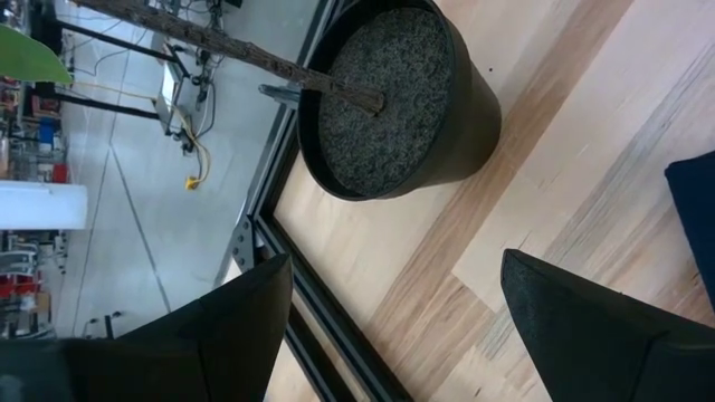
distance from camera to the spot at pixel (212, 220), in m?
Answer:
2.648 metres
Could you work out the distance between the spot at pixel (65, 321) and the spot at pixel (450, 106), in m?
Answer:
5.903 metres
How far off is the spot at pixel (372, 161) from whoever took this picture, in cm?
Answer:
22.2 centimetres
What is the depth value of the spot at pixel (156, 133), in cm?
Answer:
348.2 centimetres
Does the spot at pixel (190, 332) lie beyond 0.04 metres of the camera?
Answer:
yes
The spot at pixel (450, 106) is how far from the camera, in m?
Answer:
0.174 metres
